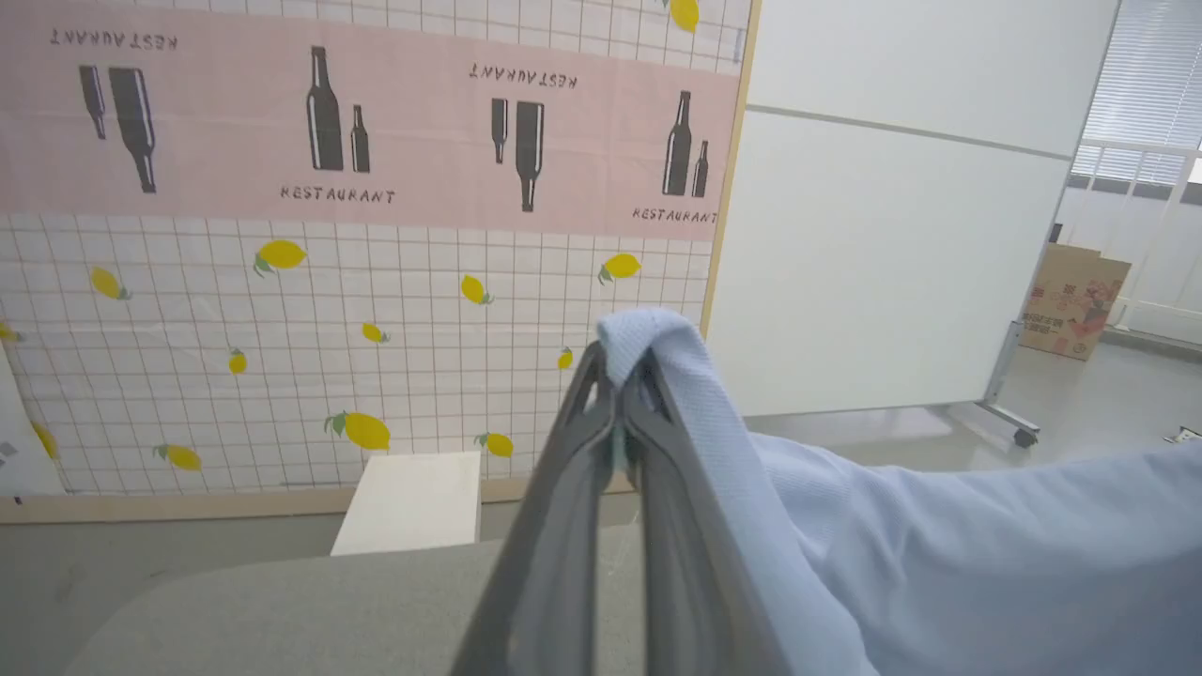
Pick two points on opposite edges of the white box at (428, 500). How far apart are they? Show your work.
Real size: about 22.8 cm
Edge pixels: (350, 504), (481, 499)
Size in pixels = sqrt((481 - 350)^2 + (504 - 499)^2) = 131 px
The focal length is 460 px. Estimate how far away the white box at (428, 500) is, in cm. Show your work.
Distance from the camera = focal length * real size / size in pixels = 460 * 22.8 / 131 = 80.1 cm
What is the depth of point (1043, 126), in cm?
120.2
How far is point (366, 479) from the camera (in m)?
0.863
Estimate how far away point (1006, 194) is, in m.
1.255
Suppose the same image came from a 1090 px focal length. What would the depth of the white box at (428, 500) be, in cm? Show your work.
Distance from the camera = focal length * real size / size in pixels = 1090 * 22.8 / 131 = 189.7 cm
